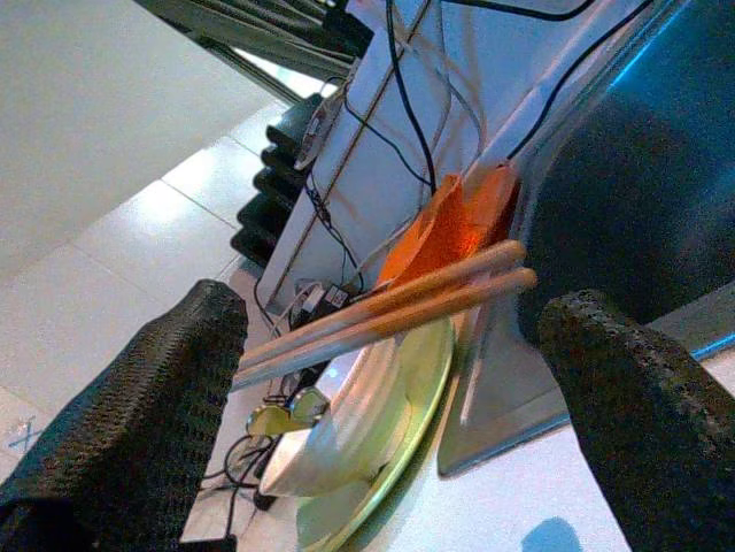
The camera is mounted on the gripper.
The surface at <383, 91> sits 57.8 cm from the camera.
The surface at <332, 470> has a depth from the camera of 29.5 cm.
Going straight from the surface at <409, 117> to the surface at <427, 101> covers 6.4 cm.
